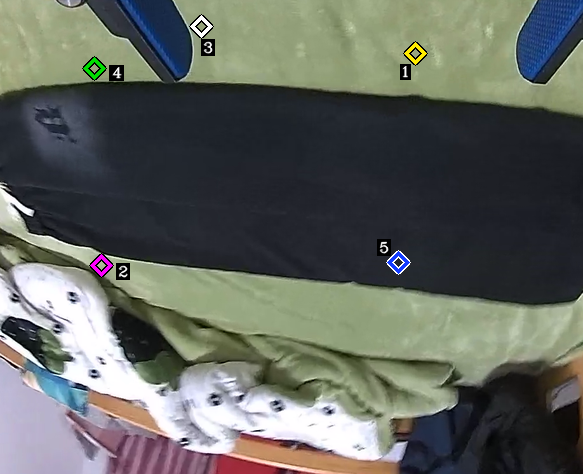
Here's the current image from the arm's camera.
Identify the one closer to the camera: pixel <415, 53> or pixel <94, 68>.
pixel <415, 53>
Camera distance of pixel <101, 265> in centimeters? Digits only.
75.5
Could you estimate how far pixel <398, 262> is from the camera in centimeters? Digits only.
48.0
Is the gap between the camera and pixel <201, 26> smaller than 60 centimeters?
Yes.
